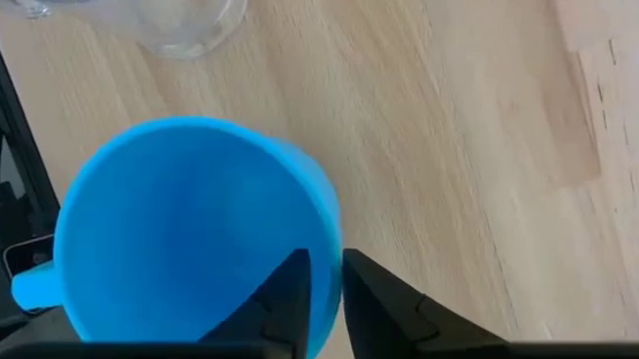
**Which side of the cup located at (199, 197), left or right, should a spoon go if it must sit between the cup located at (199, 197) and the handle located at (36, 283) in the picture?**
left

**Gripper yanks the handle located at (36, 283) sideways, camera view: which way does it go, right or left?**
right

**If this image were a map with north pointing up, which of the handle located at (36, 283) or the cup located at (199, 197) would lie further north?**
the cup

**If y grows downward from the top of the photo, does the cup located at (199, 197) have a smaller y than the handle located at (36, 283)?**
yes

